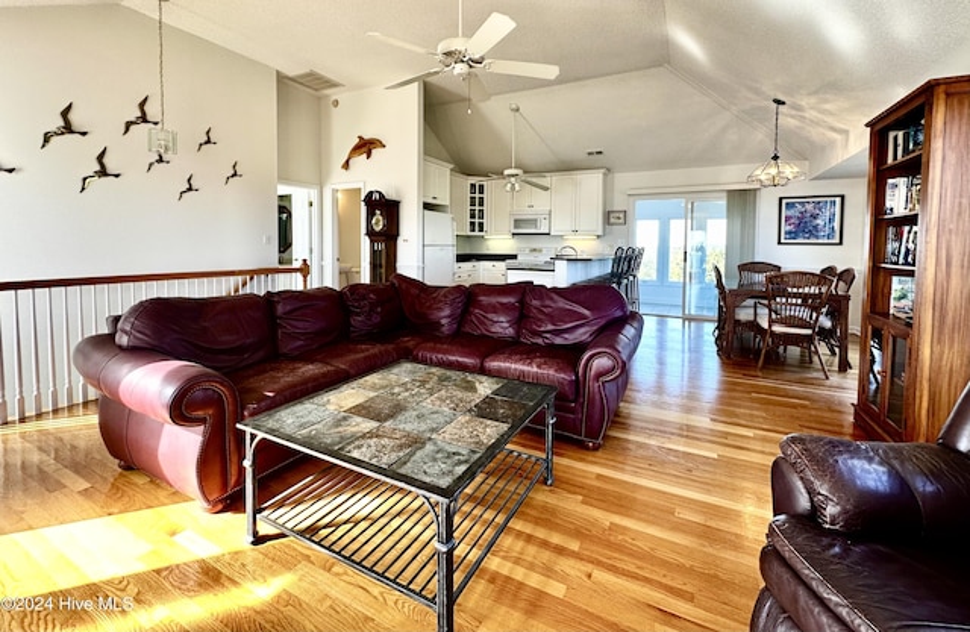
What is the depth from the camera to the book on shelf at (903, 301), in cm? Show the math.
Opposite edges: (903, 275), (900, 319)
True size across the view ~ 27.9 cm
Apparent size = sqrt((903 - 900)**2 + (319 - 275)**2) = 44 px
Focal length ~ 470 px
Distance from the camera = focal length * true size / apparent size = 470 * 27.9 / 44 = 298.0 cm
